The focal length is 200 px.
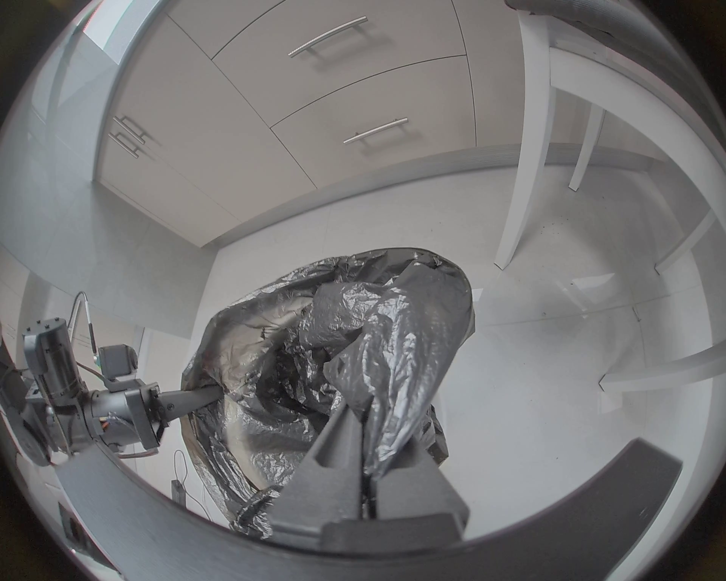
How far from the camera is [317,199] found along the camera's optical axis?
642 millimetres

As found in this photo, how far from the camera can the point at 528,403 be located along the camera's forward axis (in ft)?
0.83

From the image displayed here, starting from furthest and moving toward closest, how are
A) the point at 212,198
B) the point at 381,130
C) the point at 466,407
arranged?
the point at 212,198
the point at 381,130
the point at 466,407

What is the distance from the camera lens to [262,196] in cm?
56.8

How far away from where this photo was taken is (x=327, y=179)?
1.683ft

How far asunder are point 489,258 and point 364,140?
39.8 cm

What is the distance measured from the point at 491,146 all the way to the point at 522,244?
0.27 m

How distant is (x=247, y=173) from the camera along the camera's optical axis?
47.9 cm

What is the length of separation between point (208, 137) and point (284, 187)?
0.27 m

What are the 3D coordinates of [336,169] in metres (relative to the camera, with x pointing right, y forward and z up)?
(-0.070, 0.482, 0.329)

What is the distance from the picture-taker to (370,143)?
0.41 metres

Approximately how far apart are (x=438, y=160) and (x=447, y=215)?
0.17 metres

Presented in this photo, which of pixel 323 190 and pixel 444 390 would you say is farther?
pixel 323 190

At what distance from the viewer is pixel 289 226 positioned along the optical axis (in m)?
0.72

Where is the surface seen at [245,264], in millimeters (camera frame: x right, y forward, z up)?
(-498, 760, 111)

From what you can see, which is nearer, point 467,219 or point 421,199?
point 467,219

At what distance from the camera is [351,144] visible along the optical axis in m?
0.41

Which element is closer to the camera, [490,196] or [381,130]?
[381,130]

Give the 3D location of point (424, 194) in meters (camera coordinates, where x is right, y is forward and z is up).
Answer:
(0.180, 0.518, 0.277)

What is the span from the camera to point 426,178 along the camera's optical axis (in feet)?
1.77

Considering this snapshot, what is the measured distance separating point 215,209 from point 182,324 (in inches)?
22.95

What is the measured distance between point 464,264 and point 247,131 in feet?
2.00

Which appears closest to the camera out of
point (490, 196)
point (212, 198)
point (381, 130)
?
point (381, 130)
